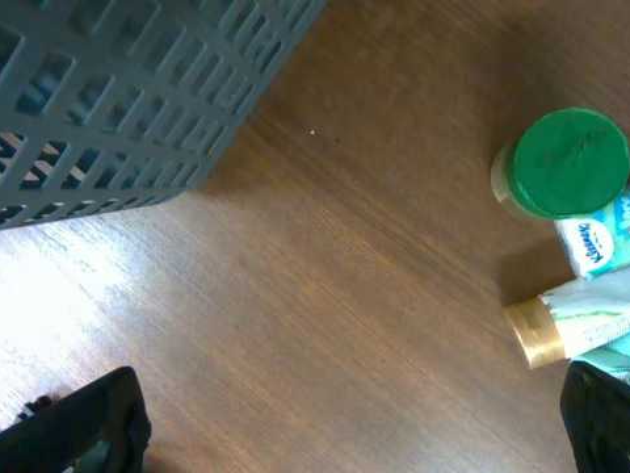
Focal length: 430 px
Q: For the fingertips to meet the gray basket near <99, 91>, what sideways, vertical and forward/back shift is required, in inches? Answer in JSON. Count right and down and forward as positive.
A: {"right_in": -4, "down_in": -2, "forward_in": 5}
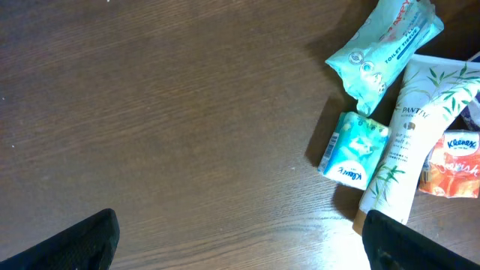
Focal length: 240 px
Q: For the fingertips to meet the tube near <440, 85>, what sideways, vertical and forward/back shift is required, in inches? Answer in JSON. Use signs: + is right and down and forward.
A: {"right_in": 8, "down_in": -1, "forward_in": 7}
